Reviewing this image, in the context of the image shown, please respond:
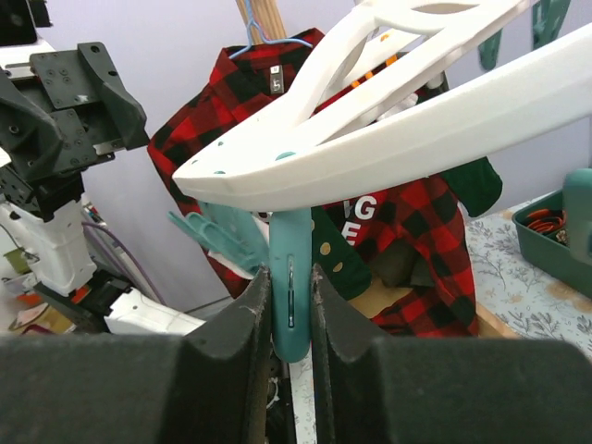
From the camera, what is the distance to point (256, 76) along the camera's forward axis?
1.545ft

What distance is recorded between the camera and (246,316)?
0.092 metres

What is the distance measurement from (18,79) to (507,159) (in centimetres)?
82.9

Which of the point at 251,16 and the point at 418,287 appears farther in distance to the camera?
the point at 418,287

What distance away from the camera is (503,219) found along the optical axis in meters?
0.753

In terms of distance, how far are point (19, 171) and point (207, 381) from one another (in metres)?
0.325

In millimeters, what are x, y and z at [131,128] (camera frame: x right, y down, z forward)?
(-134, -80, 294)

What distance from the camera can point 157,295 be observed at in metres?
0.845

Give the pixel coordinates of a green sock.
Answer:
(335, 253)

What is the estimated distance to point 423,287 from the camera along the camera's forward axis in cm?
64.2

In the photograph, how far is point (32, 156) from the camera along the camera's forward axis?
292 mm

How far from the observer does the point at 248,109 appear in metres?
0.481

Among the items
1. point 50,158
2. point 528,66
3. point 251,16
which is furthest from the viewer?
point 251,16

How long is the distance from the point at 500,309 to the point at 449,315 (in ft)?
0.273

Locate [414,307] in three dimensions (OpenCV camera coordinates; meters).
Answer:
(0.205, 0.140, 0.625)

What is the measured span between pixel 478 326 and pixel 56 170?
21.98 inches

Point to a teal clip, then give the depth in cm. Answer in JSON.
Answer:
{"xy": [289, 297], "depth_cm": 12.6}

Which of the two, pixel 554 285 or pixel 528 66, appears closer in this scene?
pixel 528 66

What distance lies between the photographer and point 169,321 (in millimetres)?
559
